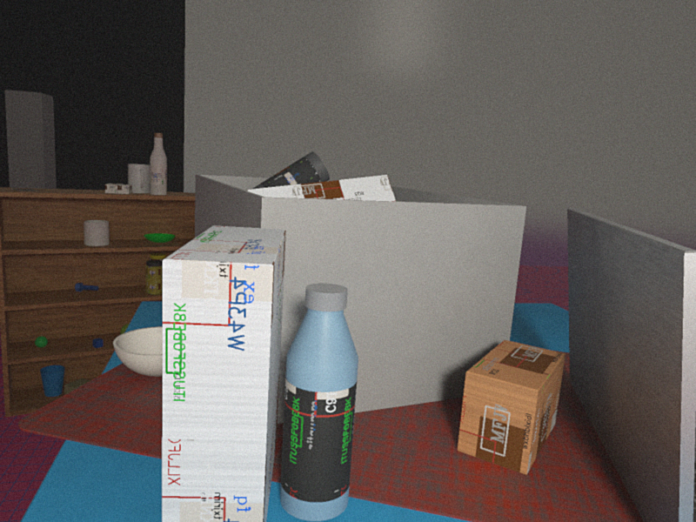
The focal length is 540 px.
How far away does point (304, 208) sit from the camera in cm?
49.6

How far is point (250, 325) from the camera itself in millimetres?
318

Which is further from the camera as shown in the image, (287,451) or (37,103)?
(37,103)

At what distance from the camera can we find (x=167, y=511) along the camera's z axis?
1.104ft

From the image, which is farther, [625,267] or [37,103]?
[37,103]

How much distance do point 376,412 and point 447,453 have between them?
0.313 feet

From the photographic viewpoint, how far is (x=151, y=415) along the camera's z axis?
52.8 cm

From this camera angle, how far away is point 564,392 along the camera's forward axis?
64.8 cm

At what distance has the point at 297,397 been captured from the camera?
0.377 m

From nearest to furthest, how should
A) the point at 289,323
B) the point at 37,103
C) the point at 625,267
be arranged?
the point at 625,267
the point at 289,323
the point at 37,103

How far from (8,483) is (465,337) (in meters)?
1.562

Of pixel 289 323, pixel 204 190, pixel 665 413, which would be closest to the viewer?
pixel 665 413

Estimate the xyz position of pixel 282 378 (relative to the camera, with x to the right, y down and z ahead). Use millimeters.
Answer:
(-63, 114, 520)

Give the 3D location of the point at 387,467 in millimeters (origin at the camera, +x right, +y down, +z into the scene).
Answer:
(34, 178, 464)

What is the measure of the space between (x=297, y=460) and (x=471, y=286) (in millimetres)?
290

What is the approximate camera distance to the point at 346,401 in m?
0.381

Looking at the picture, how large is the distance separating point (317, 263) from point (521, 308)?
65.1cm

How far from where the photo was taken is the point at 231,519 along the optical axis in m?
0.340

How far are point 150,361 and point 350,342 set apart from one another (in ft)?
0.984

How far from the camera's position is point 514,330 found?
898mm

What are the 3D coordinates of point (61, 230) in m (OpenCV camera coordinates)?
(-1.096, -0.115, 2.064)

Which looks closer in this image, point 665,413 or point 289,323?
point 665,413

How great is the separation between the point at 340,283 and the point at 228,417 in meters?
0.221
